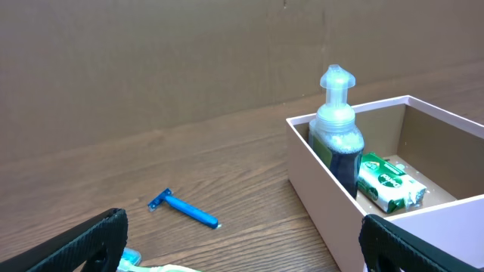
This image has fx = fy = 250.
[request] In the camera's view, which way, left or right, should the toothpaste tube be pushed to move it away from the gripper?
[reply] Right
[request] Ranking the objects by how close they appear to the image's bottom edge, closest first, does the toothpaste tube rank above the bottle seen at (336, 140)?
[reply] Yes
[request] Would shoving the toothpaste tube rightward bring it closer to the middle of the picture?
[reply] No
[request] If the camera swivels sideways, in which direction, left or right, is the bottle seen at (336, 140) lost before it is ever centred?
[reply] Left
